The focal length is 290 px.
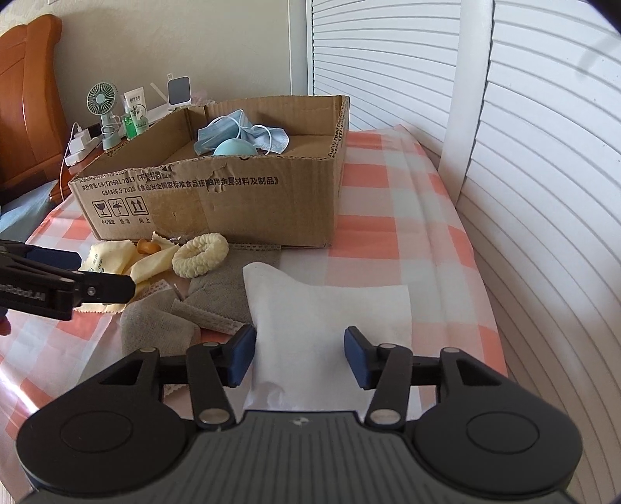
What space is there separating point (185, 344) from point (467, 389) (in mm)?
140

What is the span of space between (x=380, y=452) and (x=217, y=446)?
0.034m

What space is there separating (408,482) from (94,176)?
0.926ft

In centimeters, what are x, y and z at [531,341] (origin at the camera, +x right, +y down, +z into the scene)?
(25.4, 8.4, 23.7)

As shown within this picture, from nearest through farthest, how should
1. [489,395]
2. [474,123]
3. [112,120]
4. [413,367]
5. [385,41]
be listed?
[489,395] → [413,367] → [474,123] → [385,41] → [112,120]

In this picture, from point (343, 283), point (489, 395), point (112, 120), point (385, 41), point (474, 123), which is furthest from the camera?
point (112, 120)

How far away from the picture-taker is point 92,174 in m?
0.234

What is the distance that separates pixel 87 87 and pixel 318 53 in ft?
2.619

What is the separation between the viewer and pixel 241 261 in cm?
21.0

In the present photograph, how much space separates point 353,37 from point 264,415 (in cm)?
72.6

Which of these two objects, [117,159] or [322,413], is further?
[117,159]

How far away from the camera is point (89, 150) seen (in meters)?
0.662

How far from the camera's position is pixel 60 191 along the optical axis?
0.522 metres

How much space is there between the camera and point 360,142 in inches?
15.21

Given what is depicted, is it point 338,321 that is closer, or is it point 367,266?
point 338,321

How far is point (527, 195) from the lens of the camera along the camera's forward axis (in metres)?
0.217

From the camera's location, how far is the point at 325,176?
6.94 inches

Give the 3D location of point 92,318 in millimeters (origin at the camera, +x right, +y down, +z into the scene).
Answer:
(-168, 43, 186)

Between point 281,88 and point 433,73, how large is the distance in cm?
72.0

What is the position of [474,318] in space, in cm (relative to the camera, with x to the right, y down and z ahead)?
(11.8, 3.7, 17.1)

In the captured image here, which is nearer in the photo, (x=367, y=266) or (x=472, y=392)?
(x=472, y=392)

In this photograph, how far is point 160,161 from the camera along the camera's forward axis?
13.68 inches

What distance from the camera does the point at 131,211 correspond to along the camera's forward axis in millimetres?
219
